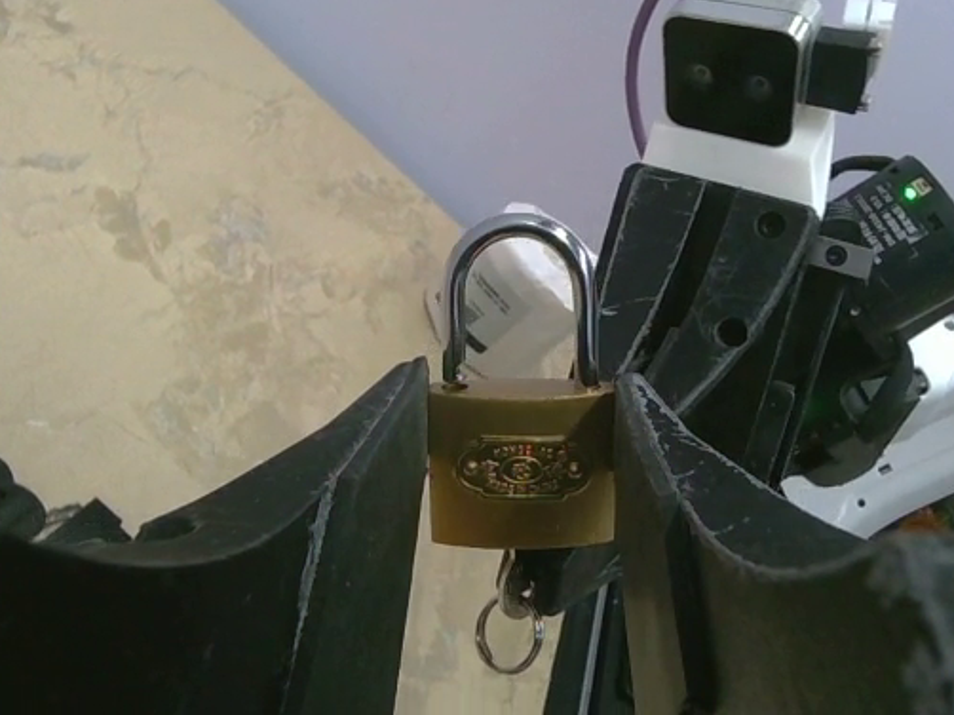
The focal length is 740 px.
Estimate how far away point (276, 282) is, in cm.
52.0
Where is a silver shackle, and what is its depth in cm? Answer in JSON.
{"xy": [538, 229], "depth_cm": 14.4}
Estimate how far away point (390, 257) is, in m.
0.63
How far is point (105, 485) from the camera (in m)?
0.36
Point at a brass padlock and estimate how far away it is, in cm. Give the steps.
Pixel: (517, 447)
Endpoints: (520, 213), (520, 548)
Span in the image = 548 - 213 = 335 px
Actual span ≈ 6.5 cm
Distance = focal length × actual span / span in the image = 740 × 6.5 / 335 = 14.4 cm
